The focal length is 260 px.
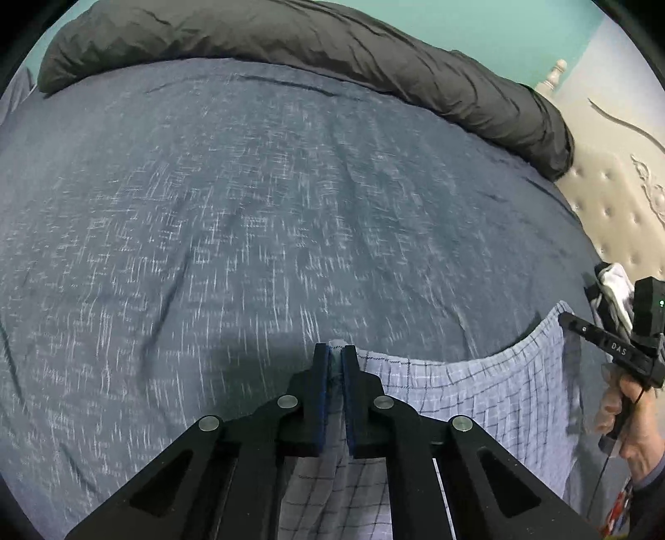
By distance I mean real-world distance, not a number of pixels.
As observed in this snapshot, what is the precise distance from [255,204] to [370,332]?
132 mm

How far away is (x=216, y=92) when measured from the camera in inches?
10.50

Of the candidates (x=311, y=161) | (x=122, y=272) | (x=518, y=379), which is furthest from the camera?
(x=311, y=161)

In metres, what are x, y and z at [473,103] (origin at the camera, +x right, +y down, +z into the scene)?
(0.384, -0.489, 0.490)

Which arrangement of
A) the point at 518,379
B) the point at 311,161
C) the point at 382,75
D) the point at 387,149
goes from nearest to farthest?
the point at 518,379 → the point at 311,161 → the point at 387,149 → the point at 382,75

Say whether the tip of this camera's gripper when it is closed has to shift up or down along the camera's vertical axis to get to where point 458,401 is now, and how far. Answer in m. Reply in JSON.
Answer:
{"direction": "down", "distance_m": 0.048}

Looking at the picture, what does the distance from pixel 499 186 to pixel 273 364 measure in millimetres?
550

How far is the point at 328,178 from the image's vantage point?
0.24 m

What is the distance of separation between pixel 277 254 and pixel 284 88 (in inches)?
13.46

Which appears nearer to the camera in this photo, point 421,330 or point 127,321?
point 127,321

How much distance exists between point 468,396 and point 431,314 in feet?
0.24

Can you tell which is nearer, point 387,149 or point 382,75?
point 387,149

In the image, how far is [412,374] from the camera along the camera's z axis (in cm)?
15.0

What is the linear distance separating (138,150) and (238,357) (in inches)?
9.10

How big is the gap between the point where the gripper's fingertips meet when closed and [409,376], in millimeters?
57

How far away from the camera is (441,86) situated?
46.0 cm

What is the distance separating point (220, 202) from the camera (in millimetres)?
180

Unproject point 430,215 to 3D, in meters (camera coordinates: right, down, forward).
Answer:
(0.112, -0.076, 0.271)

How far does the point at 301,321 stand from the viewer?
0.16 meters

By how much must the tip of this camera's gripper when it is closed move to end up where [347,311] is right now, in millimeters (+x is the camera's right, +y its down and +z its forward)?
(10, -15, 42)

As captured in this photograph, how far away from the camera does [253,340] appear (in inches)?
5.56

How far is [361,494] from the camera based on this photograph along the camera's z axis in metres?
0.10

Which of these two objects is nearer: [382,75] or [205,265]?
[205,265]

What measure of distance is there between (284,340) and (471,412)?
0.14m

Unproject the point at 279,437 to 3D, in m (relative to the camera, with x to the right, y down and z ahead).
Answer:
(-0.015, 0.045, 0.063)

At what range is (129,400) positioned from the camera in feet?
0.31

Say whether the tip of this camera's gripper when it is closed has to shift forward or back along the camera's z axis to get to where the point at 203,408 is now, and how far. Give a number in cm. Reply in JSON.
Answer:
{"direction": "back", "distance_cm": 1.9}
